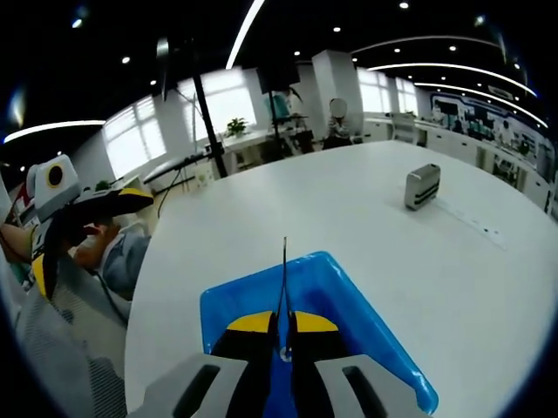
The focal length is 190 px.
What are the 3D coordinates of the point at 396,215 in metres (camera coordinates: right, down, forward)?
(0.195, -0.013, 0.270)

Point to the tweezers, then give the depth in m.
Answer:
(284, 271), 0.157 m

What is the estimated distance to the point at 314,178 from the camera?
1.542 feet

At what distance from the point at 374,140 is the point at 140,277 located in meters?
3.471

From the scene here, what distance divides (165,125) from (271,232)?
13.868ft

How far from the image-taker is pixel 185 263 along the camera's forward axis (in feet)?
0.866

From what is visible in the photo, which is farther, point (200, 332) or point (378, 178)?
point (378, 178)

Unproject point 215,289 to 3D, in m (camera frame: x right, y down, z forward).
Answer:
(-0.058, 0.059, 0.147)

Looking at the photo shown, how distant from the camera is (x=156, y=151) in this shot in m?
3.129

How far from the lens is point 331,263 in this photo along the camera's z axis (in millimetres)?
149

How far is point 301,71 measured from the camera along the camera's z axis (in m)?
3.317

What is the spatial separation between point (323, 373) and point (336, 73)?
417.7 cm

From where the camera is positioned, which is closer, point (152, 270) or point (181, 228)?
point (152, 270)

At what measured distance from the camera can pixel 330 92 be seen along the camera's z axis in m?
3.009

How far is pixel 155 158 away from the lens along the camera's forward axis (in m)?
3.189

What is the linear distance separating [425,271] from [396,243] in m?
0.062

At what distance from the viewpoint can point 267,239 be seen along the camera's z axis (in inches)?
11.17

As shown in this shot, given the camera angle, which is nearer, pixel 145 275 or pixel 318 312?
pixel 318 312

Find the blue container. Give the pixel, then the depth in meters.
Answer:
(357, 313), 0.115 meters
